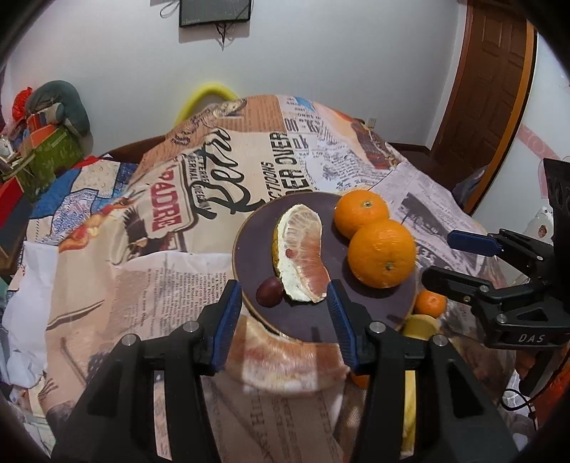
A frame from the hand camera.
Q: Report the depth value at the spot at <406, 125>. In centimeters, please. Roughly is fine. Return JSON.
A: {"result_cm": 170}
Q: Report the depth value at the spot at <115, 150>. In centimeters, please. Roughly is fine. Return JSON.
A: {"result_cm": 64}
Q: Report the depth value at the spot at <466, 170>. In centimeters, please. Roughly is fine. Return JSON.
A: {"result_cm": 146}
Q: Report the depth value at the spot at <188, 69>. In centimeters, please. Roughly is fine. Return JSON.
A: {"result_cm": 94}
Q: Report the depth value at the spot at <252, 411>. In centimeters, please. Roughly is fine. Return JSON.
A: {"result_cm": 12}
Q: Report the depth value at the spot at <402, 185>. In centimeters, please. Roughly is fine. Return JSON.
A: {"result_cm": 35}
